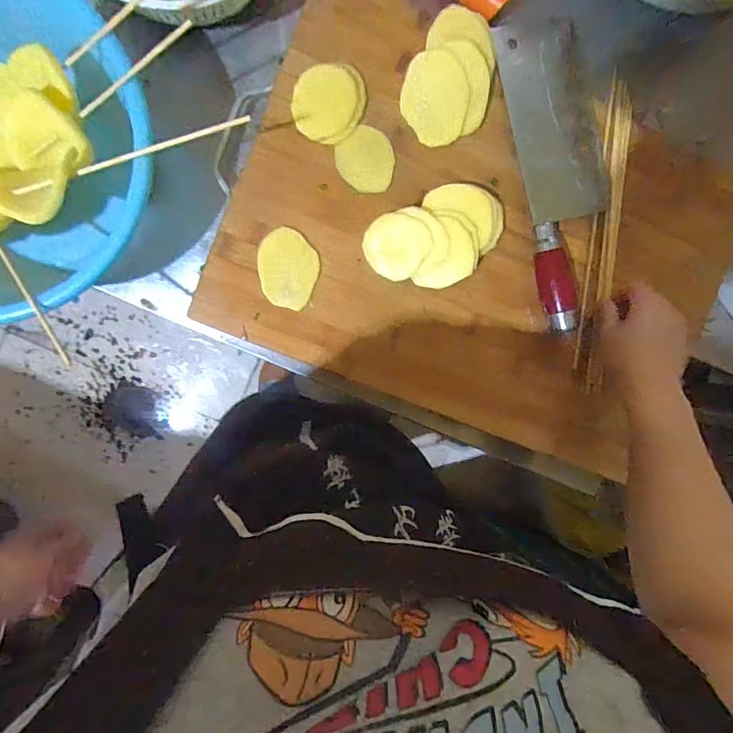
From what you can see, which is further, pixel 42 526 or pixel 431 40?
pixel 42 526

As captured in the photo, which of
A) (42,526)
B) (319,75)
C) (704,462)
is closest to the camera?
(704,462)

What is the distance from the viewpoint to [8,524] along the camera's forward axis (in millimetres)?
1264

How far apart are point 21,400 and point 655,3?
1.575m

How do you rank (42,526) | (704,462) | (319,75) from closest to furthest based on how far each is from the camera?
(704,462) < (319,75) < (42,526)

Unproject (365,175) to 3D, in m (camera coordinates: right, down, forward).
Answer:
(-0.001, -0.185, 0.446)

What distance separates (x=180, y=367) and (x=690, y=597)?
127.2 cm

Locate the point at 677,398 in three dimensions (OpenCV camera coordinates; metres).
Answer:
(0.268, 0.028, 0.397)

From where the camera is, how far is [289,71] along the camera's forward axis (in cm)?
43.8

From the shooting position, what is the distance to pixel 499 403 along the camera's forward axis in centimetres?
48.4

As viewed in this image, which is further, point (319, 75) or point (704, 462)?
point (319, 75)

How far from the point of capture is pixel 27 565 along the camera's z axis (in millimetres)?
387

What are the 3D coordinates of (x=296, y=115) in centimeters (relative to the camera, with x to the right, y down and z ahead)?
(-6.6, -23.4, 43.1)

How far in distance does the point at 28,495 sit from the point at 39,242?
1153 millimetres

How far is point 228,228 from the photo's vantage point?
0.438m

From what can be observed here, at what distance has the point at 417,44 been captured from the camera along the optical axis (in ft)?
1.470

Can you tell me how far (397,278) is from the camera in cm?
44.6

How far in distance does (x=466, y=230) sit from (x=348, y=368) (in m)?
0.174

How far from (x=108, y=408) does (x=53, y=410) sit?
149mm

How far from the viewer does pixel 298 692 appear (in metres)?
0.164

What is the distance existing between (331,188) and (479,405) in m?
0.266

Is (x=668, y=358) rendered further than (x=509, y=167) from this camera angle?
No

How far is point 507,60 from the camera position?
0.474 m
